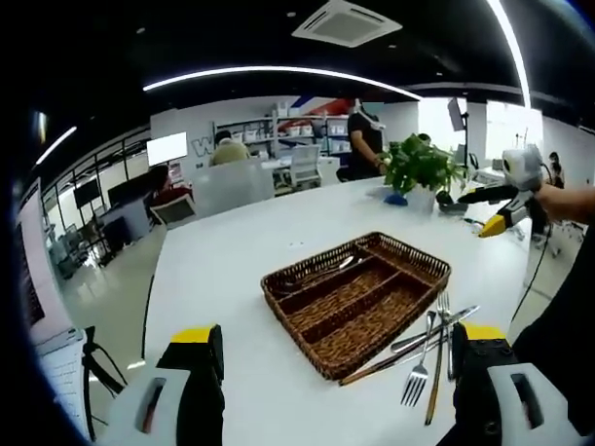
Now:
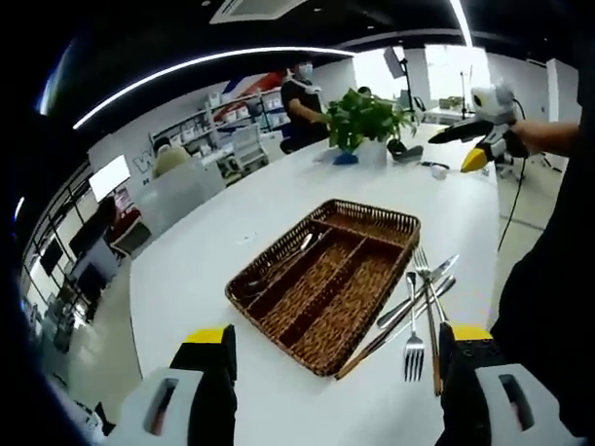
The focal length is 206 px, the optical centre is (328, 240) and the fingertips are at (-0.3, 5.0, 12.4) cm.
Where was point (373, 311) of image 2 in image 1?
[390, 334]
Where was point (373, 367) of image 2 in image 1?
[377, 384]
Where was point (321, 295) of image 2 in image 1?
[349, 309]
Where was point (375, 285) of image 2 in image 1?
[398, 314]
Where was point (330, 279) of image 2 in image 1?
[360, 298]
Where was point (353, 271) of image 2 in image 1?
[381, 297]
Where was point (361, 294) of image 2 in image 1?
[384, 318]
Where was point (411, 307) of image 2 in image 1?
[425, 340]
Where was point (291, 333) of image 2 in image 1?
[311, 334]
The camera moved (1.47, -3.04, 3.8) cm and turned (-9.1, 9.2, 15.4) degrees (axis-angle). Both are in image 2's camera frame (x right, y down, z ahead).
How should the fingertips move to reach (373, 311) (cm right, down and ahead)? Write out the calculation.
Match in image 1: (390, 334)
Lens distortion: too large to triangulate
Depth by eye ≈ 28.9 cm
Right of the camera ≈ 6.6 cm
Down from the camera ≈ 10.6 cm
Offset = (right, down, depth) − fingertips = (6.6, 10.6, 28.9) − (-0.3, 5.0, 12.4) = (6.9, 5.6, 16.5) cm
If I closed now, would that point be between the fingertips? no
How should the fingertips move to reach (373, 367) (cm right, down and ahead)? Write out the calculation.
Match in image 1: (377, 384)
Lens distortion: too large to triangulate
Depth by eye ≈ 24.5 cm
Right of the camera ≈ 6.3 cm
Down from the camera ≈ 17.9 cm
Offset = (right, down, depth) − fingertips = (6.3, 17.9, 24.5) − (-0.3, 5.0, 12.4) = (6.6, 12.9, 12.1) cm
If I closed now, would that point be between the fingertips? no
